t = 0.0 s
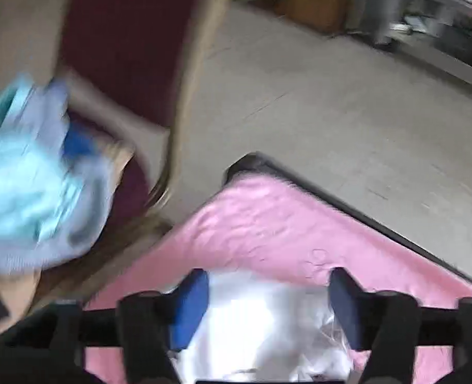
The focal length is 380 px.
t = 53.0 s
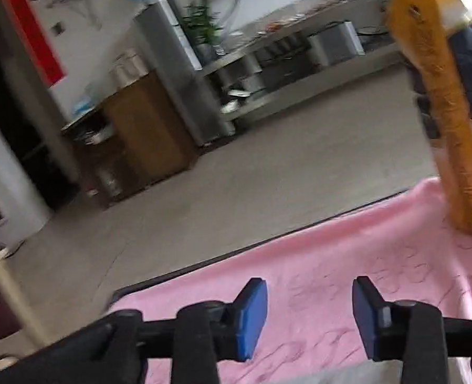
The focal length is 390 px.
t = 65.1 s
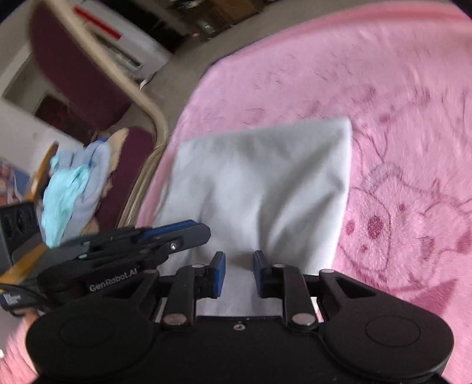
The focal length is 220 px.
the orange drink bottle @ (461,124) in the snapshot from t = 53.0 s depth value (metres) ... 0.3
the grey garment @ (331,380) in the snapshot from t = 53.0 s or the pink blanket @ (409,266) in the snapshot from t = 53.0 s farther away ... pink blanket
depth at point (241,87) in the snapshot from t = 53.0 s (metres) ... 2.3
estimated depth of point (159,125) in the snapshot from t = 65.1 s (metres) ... 0.4
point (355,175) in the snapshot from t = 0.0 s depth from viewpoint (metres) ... 1.2
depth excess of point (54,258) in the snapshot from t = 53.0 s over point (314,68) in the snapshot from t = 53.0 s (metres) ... 0.4
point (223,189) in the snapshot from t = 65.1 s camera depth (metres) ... 0.2
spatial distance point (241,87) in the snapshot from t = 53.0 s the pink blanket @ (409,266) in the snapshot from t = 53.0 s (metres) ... 2.0
